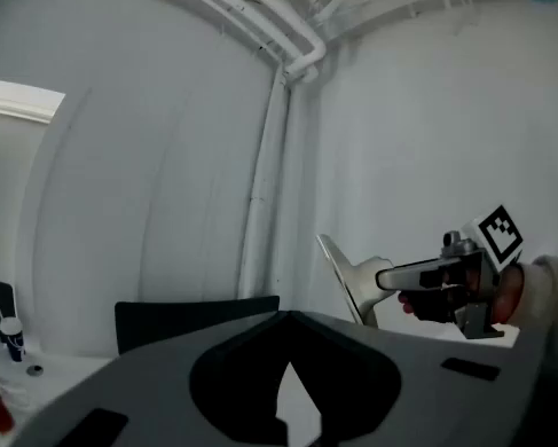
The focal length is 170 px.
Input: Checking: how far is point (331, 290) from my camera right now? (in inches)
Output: 40.5 in
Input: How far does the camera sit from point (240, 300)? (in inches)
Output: 30.7 in
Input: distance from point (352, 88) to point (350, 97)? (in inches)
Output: 4.1 in
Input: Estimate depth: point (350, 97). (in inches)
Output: 45.2 in
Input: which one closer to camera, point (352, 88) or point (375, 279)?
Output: point (375, 279)
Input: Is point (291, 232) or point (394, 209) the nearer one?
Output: point (394, 209)
